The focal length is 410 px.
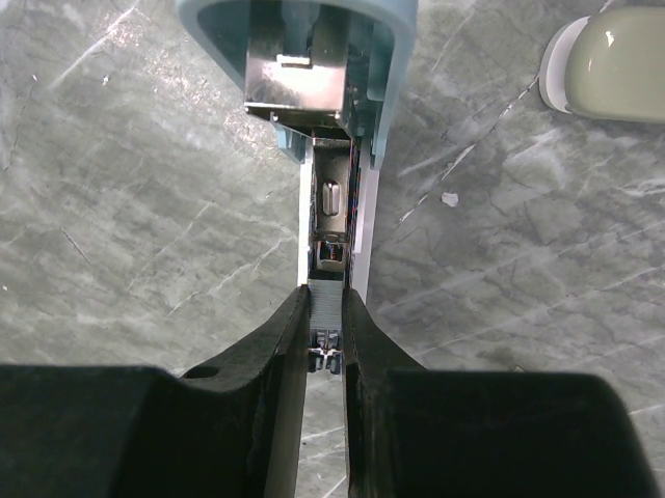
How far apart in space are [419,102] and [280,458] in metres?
0.12

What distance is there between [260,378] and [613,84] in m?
0.12

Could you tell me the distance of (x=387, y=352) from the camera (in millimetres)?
87

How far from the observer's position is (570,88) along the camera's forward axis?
11.5 cm

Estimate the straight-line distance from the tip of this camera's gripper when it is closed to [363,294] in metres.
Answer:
0.03

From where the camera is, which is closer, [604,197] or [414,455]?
[414,455]

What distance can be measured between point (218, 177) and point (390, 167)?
70 millimetres

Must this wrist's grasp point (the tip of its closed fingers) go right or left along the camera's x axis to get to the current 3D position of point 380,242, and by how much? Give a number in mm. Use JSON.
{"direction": "right", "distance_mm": 23}

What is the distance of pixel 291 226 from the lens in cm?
17.4

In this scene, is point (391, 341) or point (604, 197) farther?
point (604, 197)

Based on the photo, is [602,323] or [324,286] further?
[602,323]

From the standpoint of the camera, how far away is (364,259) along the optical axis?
0.548ft

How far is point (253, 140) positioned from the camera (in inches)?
6.34

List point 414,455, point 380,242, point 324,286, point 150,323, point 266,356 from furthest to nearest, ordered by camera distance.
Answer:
point 150,323
point 380,242
point 324,286
point 266,356
point 414,455

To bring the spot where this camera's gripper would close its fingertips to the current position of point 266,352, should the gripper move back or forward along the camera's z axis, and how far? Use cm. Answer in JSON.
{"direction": "back", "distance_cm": 6.2}

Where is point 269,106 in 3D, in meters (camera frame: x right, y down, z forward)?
(-0.012, -0.024, 0.069)

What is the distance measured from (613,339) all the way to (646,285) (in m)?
0.03

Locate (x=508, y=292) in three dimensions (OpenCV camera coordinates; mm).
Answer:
(73, 20, 176)

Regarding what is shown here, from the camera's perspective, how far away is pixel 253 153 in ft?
0.54

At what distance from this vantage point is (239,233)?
178 millimetres

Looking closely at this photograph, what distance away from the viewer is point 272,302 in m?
0.19

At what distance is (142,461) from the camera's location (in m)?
0.03

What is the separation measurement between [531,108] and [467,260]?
64 millimetres

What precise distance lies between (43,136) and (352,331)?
0.16 meters

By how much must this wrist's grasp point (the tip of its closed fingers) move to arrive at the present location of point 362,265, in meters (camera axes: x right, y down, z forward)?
(0.014, -0.011, 0.018)

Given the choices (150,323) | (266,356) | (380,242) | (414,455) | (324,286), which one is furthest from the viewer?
(150,323)

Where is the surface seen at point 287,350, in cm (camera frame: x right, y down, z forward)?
(-1.1, 2.2, 8.8)
